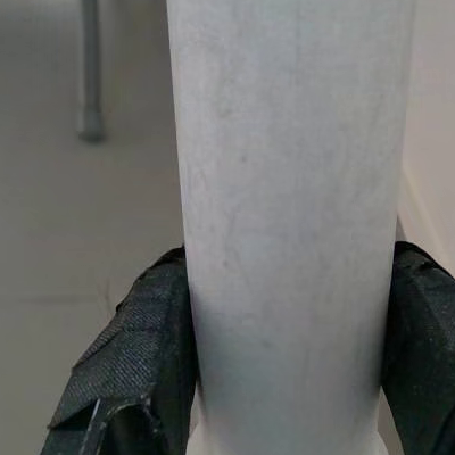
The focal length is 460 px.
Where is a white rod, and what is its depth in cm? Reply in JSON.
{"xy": [291, 39], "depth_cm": 5.7}
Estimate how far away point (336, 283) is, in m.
0.07
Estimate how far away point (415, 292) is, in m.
0.07
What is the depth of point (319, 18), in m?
0.06
